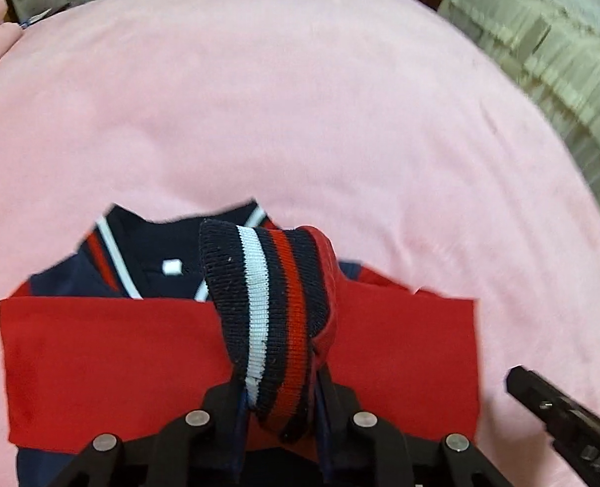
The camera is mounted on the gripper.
**Question:** Where along the depth axis is the spot at (288, 152), counting from the camera? Measure in cm.
**Answer:** 25.4 cm

**Question:** Would the pink bed at (277, 97) be farther from the viewpoint than the spot at (271, 311)? (yes/no)
**Answer:** Yes

**Question:** Tell me how far into the scene the spot at (388, 412) sits, measured from the camera. Measure in cm.
**Answer:** 13.1 cm

**Question:** Looking at this photo, what's the depth of the spot at (442, 74)? Measure in cm.
**Answer:** 39.0 cm

